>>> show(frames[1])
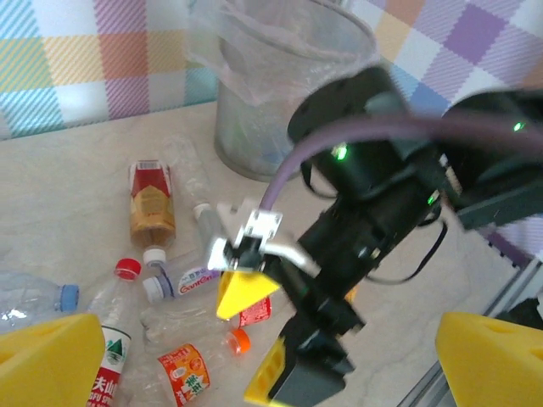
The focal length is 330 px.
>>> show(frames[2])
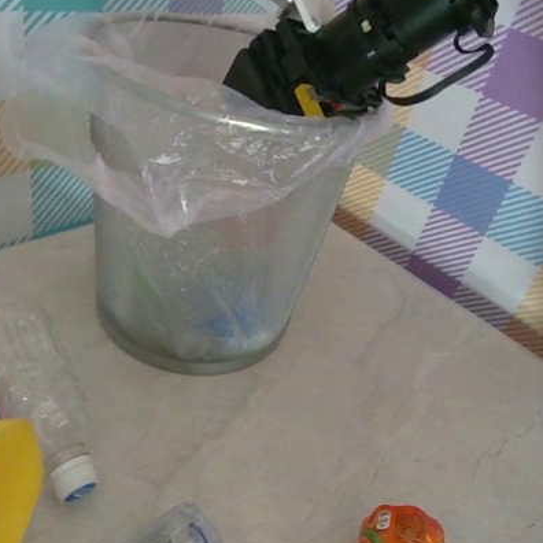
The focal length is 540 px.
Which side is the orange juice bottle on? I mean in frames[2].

right

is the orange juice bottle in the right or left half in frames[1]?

left

